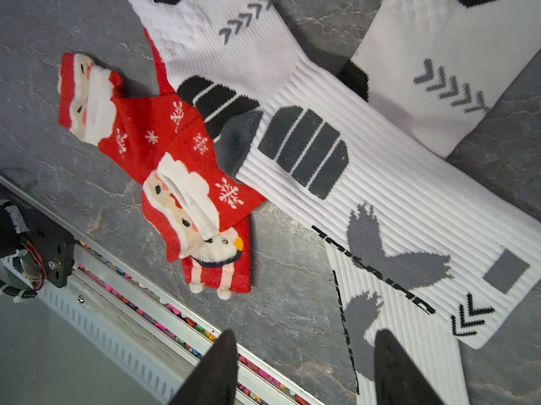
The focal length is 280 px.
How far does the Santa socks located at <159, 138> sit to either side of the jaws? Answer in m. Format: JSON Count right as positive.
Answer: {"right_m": -0.131}
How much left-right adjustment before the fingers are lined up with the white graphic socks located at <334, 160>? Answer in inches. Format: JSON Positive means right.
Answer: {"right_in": 0.7}
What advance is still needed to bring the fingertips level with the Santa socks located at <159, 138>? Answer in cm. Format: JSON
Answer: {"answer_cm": 18.1}
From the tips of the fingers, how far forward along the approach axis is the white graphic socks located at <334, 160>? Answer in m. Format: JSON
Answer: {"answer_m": 0.107}
